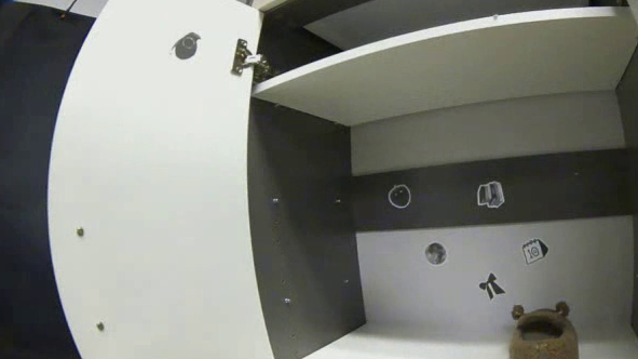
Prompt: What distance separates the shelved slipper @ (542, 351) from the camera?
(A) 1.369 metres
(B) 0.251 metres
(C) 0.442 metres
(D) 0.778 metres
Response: B

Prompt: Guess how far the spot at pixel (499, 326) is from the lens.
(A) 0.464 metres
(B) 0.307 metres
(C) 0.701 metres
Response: A

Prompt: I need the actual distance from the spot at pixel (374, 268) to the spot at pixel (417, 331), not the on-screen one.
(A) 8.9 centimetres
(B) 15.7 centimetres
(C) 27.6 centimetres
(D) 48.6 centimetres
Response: B

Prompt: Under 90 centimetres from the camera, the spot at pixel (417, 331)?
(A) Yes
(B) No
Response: A

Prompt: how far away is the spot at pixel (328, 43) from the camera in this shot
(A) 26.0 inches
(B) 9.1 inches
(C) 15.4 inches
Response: A

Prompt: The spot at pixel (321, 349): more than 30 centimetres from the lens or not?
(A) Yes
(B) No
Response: A

